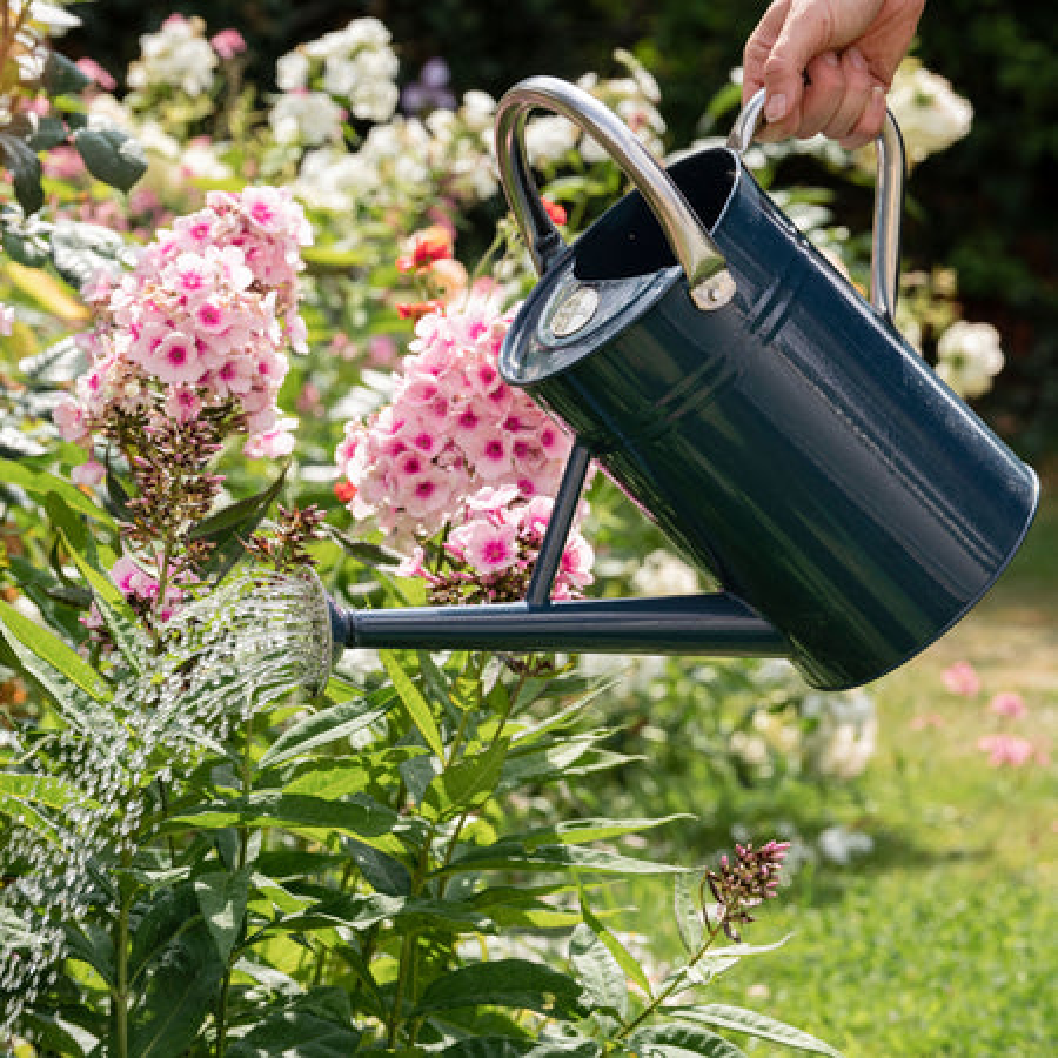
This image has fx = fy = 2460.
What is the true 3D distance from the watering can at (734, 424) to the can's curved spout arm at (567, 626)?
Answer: Just about 0.5 ft.
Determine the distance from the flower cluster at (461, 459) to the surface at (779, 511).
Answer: About 1.0 ft.
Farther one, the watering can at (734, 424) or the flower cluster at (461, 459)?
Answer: The flower cluster.
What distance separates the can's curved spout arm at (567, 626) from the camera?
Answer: The camera is 4.6 ft from the can's curved spout arm at (567, 626).
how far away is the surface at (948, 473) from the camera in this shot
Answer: Looks like 4.7 ft.
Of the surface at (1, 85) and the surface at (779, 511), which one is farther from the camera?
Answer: Probably the surface at (1, 85).
